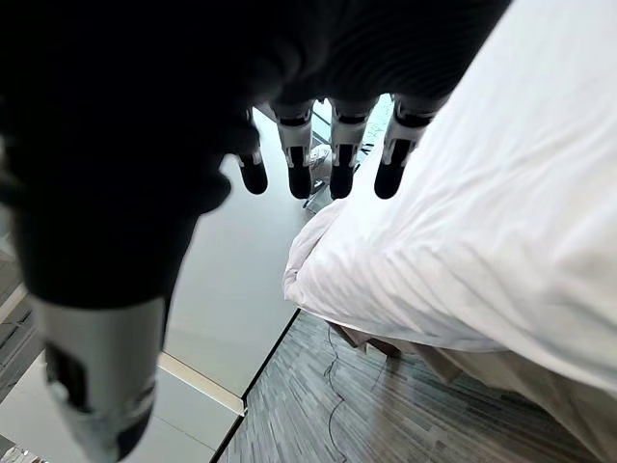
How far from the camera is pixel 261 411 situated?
2.148m

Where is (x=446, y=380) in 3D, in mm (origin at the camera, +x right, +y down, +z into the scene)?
(284, 252, 568)

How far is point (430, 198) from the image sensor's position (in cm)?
39.0

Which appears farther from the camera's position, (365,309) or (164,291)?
(365,309)

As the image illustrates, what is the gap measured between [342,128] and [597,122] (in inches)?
9.34

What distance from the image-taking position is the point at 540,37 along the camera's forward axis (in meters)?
0.347

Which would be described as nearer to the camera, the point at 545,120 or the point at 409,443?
the point at 545,120

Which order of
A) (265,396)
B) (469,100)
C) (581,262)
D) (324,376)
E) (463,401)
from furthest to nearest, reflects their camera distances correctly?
(265,396)
(324,376)
(463,401)
(469,100)
(581,262)

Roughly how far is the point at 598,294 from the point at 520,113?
23.2cm

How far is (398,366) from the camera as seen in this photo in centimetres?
113.9

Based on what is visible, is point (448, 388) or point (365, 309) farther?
point (448, 388)

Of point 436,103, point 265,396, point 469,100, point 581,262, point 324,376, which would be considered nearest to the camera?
point 436,103

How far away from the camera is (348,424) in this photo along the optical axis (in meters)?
1.178

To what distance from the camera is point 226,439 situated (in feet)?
7.835

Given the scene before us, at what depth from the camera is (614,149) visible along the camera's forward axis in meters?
0.206

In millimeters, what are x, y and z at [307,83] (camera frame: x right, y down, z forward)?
(3, -47, 88)

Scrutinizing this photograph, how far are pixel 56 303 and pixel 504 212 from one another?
300mm

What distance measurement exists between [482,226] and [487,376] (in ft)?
0.930

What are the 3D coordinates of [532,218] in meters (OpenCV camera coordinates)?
(0.178, -0.021, 0.228)

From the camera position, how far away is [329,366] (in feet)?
5.449

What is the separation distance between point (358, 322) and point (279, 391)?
5.714ft

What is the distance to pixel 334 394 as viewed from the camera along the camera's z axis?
4.679 ft

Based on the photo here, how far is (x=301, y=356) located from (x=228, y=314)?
3.076ft
